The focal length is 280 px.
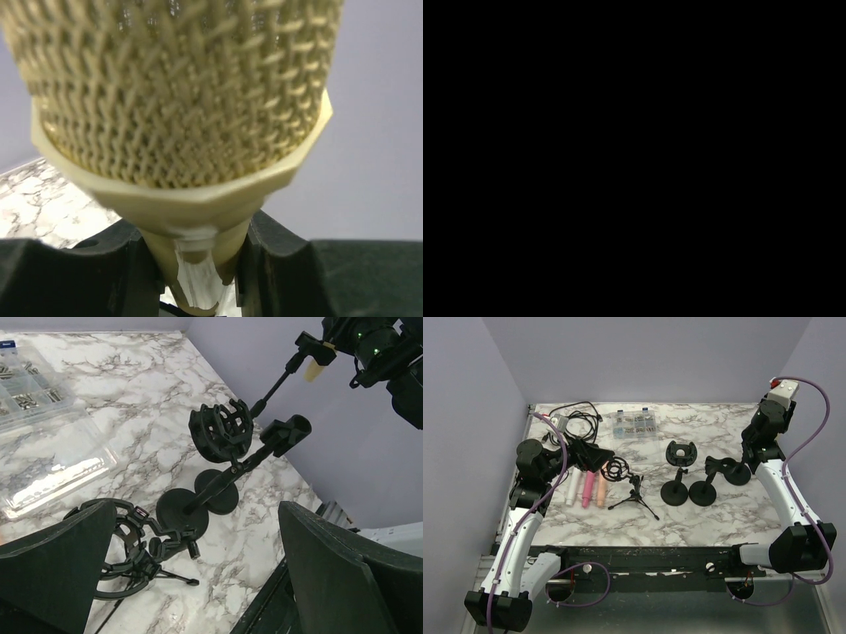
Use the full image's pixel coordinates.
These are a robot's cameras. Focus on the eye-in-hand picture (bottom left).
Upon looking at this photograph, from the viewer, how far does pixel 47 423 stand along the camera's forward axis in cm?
49.2

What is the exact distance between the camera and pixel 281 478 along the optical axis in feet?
2.629

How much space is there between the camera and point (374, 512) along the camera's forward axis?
0.821m

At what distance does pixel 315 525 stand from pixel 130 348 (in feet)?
2.479

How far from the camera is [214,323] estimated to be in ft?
2.920

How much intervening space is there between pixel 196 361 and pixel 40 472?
601mm

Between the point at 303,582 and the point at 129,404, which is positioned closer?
the point at 303,582

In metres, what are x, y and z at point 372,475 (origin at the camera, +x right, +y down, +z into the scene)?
(0.453, 0.000, 0.786)

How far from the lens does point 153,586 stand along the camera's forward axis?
450mm

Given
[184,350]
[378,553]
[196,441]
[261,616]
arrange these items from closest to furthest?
[378,553] < [196,441] < [261,616] < [184,350]

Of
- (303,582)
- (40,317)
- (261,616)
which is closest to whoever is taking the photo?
(303,582)

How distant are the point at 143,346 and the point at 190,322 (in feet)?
0.848

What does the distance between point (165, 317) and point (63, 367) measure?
391mm

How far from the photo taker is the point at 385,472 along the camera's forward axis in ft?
2.505

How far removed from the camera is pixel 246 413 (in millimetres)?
422

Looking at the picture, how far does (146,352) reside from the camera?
2.494 feet

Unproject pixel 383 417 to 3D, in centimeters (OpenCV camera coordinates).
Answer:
(44.3, -15.0, 71.9)

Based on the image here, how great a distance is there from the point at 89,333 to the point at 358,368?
1.980 ft

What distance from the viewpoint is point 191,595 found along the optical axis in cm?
47.7

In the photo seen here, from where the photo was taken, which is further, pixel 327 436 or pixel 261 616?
pixel 327 436

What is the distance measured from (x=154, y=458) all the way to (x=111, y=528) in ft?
1.487

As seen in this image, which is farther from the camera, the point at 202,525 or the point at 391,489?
the point at 391,489

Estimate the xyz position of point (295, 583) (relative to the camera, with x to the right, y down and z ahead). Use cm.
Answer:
(3.7, 4.7, 12.4)
